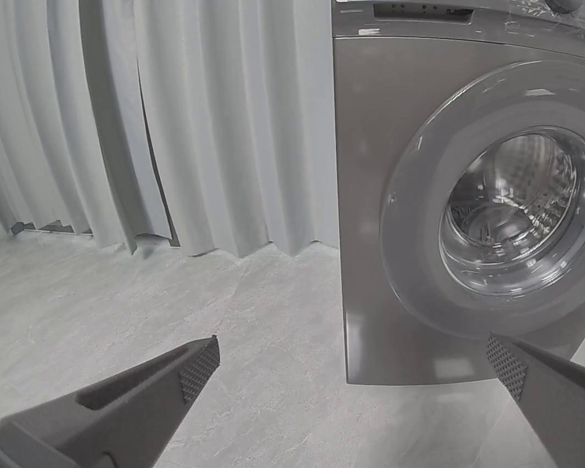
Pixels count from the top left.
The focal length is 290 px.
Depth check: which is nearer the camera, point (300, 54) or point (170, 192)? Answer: Point (300, 54) is closest.
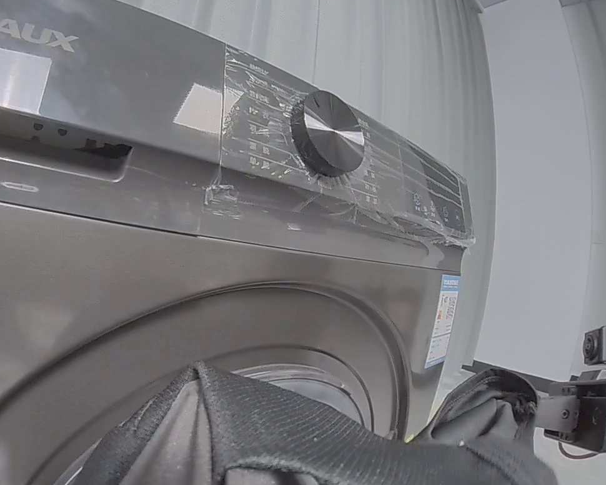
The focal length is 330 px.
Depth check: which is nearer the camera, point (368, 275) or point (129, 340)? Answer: Point (129, 340) is closest.
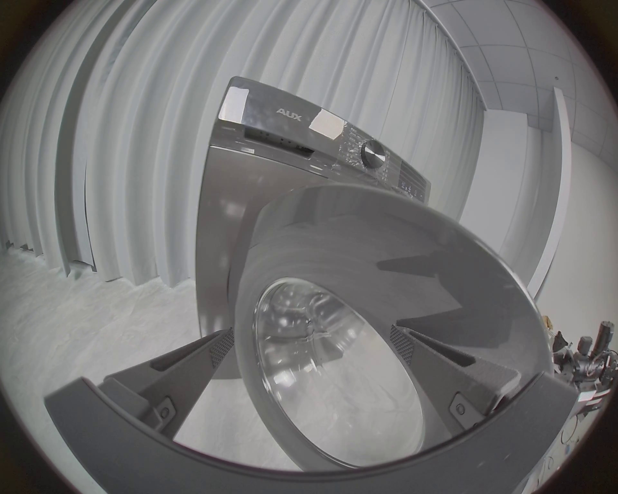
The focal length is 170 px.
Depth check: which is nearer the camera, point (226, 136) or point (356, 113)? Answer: Point (226, 136) is closest.
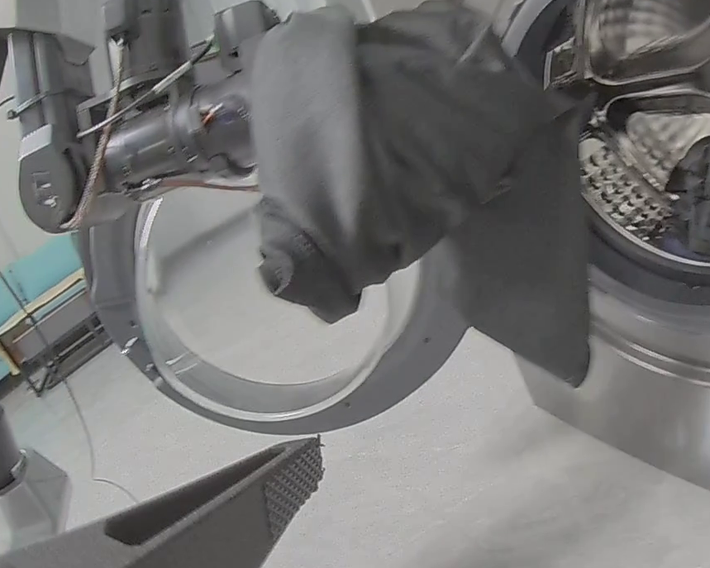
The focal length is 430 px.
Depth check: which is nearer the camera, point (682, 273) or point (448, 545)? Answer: Point (682, 273) is closest.
